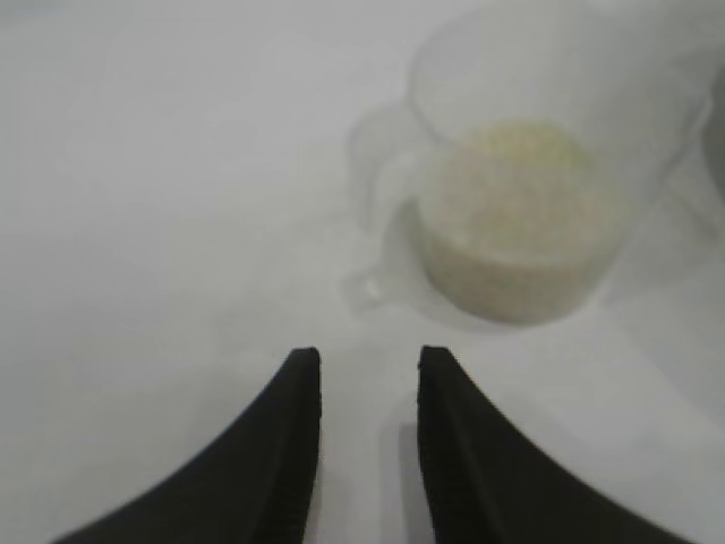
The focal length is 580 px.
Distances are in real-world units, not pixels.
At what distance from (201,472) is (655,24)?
325mm

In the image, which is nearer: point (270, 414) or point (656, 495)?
point (270, 414)

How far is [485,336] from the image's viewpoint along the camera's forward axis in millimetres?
187

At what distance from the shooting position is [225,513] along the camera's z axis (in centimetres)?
6.6

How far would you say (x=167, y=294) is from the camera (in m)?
0.207

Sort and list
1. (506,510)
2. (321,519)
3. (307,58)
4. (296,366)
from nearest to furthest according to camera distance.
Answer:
(506,510) < (296,366) < (321,519) < (307,58)

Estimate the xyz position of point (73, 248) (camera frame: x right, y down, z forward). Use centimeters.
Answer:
(-11.3, -0.3, 22.4)

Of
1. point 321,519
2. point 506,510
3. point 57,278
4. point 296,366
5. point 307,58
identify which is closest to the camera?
point 506,510

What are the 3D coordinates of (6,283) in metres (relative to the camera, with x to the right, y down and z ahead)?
(-0.132, 0.010, 0.214)

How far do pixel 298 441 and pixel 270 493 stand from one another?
0.023 meters

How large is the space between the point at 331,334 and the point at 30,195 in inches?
5.91

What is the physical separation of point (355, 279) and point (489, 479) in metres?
0.134

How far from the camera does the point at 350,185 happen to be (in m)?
0.241

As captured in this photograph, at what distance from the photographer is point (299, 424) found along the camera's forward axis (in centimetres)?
9.4

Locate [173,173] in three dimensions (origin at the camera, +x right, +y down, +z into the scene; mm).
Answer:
(-84, -36, 251)

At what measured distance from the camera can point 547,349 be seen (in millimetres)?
184

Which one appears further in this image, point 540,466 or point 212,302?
point 212,302

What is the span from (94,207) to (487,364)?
16.8 cm

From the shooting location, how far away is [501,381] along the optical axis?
17.7 cm

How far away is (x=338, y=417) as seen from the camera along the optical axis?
0.562ft

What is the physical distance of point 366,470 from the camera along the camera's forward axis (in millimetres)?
161

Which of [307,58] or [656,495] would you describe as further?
[307,58]

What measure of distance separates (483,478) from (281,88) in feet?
0.826
